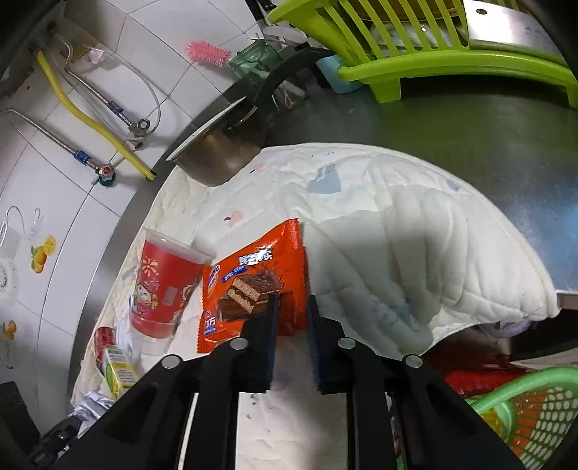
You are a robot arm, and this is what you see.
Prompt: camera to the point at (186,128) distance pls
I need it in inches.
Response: 18.9 in

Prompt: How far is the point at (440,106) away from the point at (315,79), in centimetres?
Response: 31.7 cm

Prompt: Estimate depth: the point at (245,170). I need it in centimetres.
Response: 33.6 cm

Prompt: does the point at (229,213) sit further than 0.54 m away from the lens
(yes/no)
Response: no

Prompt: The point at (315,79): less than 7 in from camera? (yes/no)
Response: no

